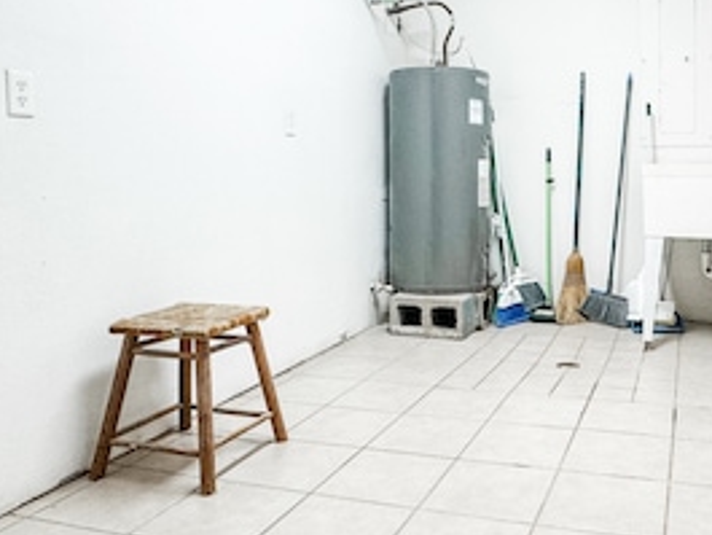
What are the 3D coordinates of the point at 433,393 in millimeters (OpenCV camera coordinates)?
(335, 480, 2734)

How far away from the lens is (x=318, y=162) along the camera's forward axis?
332cm

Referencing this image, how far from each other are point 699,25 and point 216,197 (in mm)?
2777

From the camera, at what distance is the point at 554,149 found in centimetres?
392

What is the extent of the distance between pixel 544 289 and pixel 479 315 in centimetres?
50

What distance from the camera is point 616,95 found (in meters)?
3.73

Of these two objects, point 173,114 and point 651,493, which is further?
point 173,114

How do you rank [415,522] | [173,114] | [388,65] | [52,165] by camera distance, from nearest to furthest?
[415,522], [52,165], [173,114], [388,65]

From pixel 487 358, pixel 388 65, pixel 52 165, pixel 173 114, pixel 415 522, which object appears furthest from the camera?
pixel 388 65

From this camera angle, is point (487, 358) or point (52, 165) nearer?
point (52, 165)

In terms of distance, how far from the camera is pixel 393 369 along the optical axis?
3087 millimetres

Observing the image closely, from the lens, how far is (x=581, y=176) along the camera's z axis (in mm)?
3879

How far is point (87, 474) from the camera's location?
7.37 feet

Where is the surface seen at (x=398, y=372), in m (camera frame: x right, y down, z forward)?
(0.22, 0.44, 3.04)

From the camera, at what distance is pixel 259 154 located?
2913mm

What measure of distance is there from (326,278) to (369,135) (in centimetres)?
86

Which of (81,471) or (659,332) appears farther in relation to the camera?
(659,332)

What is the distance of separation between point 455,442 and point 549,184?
7.15ft

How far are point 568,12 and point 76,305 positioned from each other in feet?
9.95

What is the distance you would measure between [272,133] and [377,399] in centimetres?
119

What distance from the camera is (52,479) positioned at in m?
2.16

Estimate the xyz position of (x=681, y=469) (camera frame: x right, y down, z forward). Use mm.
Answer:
(949, 580, 1896)

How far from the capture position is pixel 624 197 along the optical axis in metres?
3.81
